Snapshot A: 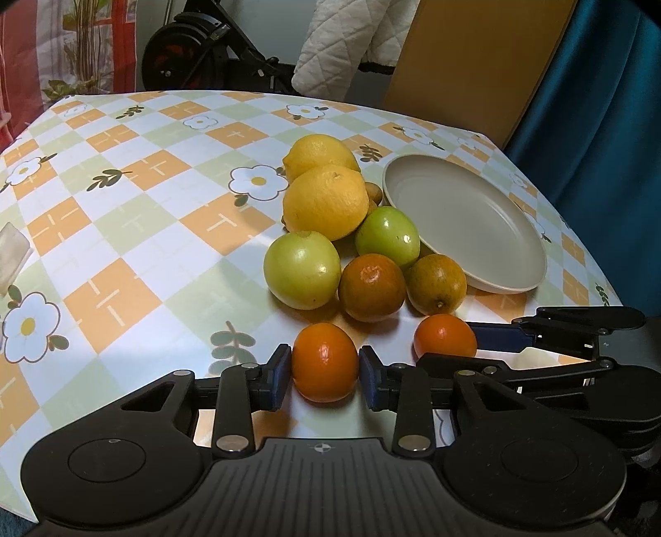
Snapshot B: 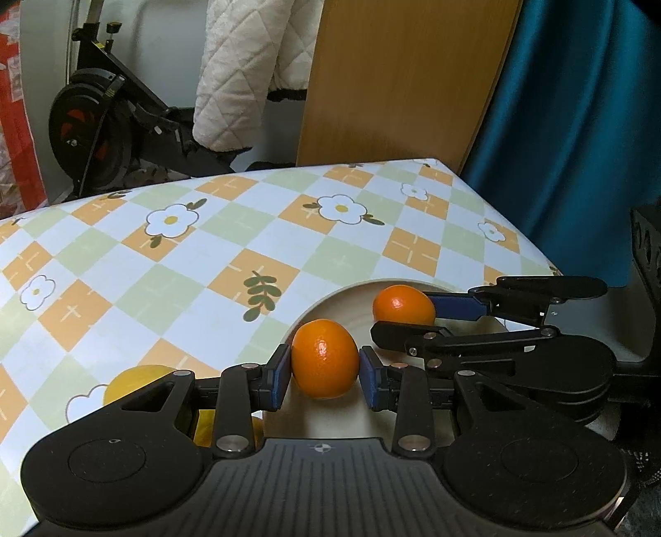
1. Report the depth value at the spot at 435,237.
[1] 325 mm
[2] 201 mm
1
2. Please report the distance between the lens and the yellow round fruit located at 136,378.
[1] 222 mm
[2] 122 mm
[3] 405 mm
2
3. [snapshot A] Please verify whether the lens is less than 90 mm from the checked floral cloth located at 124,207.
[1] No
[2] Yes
1
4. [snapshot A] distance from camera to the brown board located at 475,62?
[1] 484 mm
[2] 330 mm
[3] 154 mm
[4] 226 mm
1
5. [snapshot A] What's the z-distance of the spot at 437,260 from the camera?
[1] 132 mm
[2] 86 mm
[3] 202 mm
3
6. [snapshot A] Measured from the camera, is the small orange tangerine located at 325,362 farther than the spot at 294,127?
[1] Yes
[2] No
2
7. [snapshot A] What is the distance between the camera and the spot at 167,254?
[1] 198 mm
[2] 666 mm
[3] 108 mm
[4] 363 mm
1
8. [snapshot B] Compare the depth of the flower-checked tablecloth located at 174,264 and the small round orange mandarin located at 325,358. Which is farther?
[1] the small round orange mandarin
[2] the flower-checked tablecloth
2
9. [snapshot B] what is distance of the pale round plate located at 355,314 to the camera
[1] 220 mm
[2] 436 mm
1
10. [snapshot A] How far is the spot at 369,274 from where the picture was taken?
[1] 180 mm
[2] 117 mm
1
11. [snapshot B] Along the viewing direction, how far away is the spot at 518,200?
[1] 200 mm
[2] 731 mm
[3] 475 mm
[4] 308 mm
3
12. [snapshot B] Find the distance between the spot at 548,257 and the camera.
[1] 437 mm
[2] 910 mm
1
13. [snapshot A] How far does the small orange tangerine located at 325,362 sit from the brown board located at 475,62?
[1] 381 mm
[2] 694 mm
2
